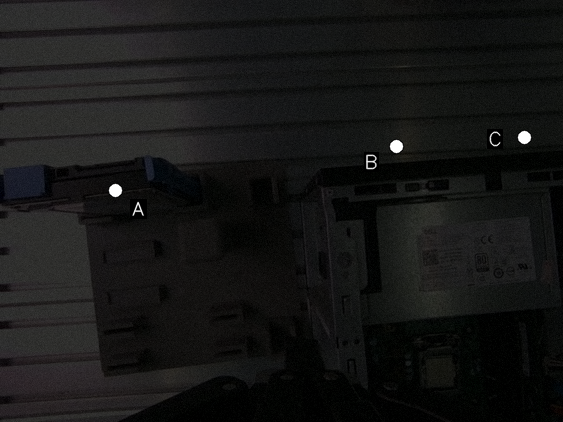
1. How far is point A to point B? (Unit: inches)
11.6
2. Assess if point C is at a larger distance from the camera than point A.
yes
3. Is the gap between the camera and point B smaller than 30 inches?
yes
